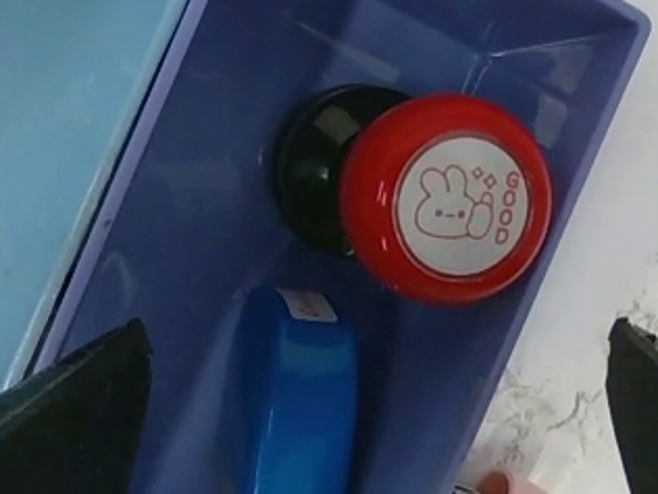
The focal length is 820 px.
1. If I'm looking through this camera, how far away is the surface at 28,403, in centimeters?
The camera is 10.9 cm from the surface at 28,403.
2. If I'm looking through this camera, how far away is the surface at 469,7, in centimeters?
The camera is 17.7 cm from the surface at 469,7.
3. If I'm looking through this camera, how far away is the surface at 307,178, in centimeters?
The camera is 18.2 cm from the surface at 307,178.
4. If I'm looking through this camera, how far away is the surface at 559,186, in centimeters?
The camera is 15.7 cm from the surface at 559,186.
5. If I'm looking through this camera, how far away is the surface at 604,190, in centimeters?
The camera is 21.9 cm from the surface at 604,190.
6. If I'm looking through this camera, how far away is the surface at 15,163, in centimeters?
The camera is 19.4 cm from the surface at 15,163.
